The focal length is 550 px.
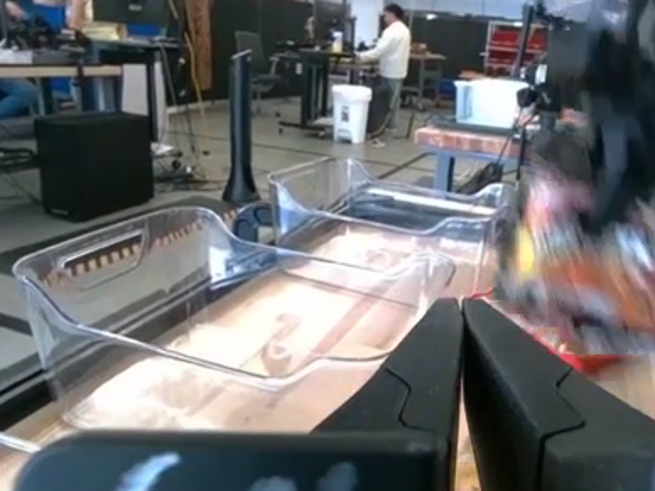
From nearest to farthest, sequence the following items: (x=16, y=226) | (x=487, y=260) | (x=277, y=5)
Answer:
(x=487, y=260) → (x=16, y=226) → (x=277, y=5)

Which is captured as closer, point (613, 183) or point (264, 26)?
point (613, 183)

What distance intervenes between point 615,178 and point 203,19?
5557 mm

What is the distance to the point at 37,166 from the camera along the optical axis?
3536 millimetres

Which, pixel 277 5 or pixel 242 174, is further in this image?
pixel 277 5

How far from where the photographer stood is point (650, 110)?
1.051 ft

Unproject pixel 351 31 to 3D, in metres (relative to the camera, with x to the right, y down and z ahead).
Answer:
(0.258, -2.153, 5.464)

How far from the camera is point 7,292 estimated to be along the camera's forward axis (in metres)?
2.52

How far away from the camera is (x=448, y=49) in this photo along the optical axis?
17.832ft

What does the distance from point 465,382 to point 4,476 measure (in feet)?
1.14

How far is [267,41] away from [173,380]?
5.58 meters

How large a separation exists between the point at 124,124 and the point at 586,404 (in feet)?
12.20

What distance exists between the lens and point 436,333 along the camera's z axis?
0.280ft

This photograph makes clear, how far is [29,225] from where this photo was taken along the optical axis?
3313 mm

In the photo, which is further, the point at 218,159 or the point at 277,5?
the point at 277,5

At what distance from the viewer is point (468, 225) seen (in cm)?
74.0

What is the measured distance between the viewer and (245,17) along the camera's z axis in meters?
5.47

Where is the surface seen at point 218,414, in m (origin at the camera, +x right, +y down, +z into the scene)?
(-0.073, 0.117, 0.399)

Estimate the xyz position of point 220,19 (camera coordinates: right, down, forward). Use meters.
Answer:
(-1.007, -2.181, 5.425)

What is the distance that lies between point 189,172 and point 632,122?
165.32 inches

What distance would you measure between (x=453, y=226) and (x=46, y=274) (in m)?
0.51

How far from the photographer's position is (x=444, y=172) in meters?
1.80

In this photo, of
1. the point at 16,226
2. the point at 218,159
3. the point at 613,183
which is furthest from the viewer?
the point at 218,159
